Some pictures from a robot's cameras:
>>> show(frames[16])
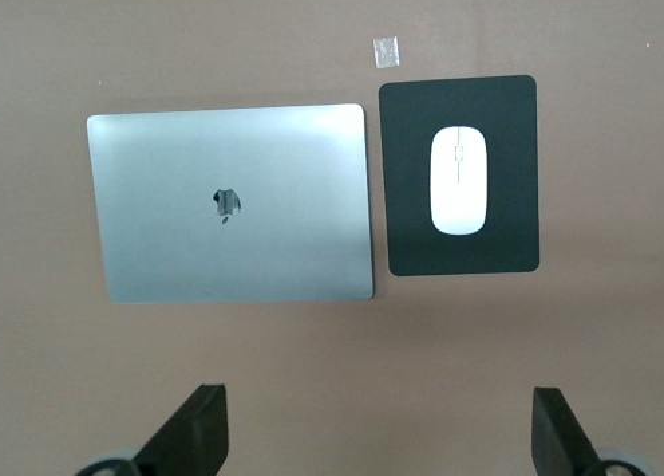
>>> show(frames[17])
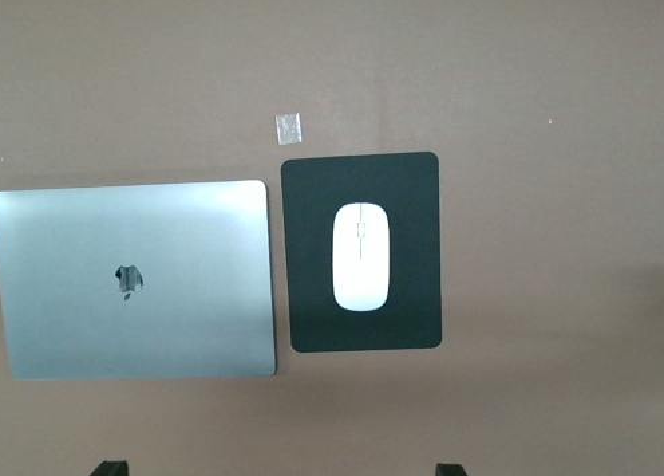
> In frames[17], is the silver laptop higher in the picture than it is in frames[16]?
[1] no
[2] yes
1
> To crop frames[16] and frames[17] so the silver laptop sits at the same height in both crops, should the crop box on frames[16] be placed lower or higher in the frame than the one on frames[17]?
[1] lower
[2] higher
2
